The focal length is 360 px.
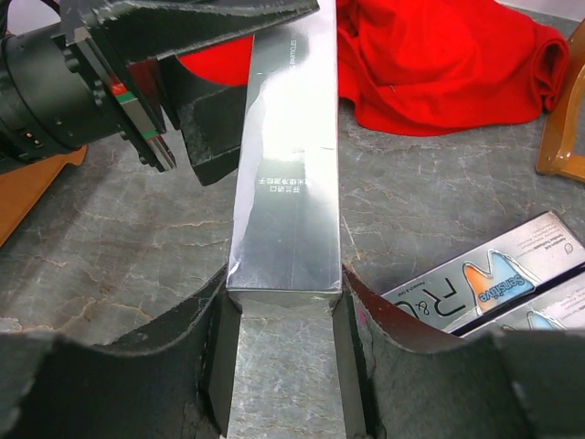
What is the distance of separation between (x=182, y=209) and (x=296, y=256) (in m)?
0.271

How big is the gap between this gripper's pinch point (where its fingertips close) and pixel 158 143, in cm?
9.2

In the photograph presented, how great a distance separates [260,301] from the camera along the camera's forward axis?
0.396 ft

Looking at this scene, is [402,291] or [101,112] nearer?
[101,112]

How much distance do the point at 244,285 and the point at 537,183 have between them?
1.179 feet

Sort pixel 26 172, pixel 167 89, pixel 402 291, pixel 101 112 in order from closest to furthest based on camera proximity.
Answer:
pixel 101 112 < pixel 167 89 < pixel 402 291 < pixel 26 172

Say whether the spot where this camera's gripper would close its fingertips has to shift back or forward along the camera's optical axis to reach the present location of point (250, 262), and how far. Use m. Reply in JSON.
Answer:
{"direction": "back", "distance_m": 0.035}

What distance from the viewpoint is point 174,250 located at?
344 millimetres

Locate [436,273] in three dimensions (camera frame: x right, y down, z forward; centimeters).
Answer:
(11.5, 4.2, 28.2)

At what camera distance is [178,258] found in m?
0.340

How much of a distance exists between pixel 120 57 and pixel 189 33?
2.8cm

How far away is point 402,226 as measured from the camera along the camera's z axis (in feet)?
1.120

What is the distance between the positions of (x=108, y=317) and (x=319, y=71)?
0.950ft

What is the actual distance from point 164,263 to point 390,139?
10.40 inches

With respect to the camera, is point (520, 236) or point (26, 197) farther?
point (26, 197)

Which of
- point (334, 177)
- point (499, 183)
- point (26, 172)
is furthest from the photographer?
point (499, 183)

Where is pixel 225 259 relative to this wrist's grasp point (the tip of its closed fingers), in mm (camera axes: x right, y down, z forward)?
(-60, 16, 189)

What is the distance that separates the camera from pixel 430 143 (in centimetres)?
37.7

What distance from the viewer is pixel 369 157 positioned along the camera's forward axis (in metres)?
0.374

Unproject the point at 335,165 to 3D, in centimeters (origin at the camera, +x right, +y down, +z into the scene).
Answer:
(1.6, -2.0, 12.9)

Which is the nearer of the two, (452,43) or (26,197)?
(26,197)

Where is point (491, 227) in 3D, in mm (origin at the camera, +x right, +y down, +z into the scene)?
(190, 7, 336)

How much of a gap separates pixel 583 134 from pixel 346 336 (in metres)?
0.414

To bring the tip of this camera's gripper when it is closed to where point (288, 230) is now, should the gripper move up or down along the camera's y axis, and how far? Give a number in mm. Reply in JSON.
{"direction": "up", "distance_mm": 18}

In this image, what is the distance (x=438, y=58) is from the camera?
36.9cm

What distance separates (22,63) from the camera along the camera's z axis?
0.158 m

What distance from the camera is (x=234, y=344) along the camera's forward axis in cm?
11.5
